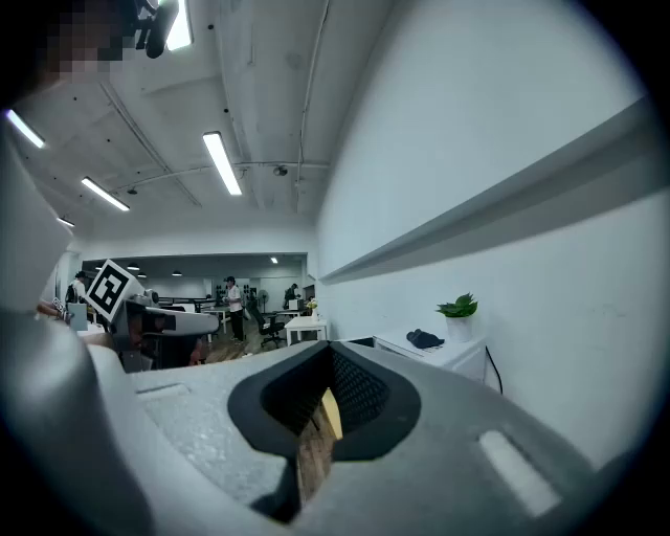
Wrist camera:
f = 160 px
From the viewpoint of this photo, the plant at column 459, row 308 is 46.9 centimeters away.
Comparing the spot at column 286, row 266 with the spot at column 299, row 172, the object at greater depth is the spot at column 286, row 266.
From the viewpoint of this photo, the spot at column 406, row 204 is 69.1 centimeters away.
